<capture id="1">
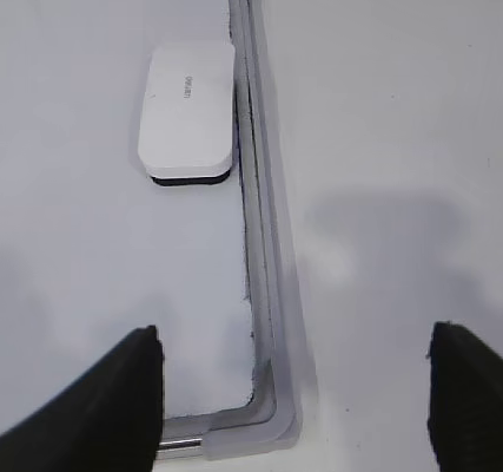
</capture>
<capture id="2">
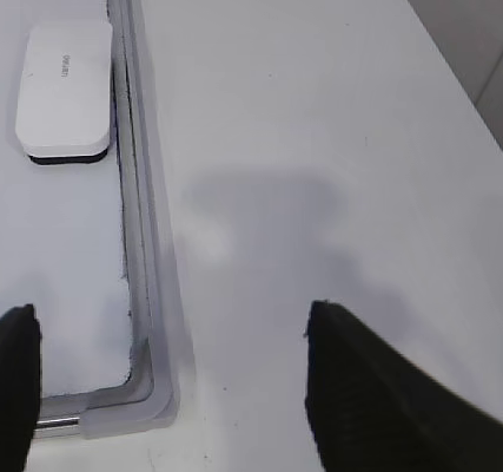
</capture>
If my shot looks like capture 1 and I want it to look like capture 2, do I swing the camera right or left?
right
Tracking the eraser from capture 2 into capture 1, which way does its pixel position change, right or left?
right
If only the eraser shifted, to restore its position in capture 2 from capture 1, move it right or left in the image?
left
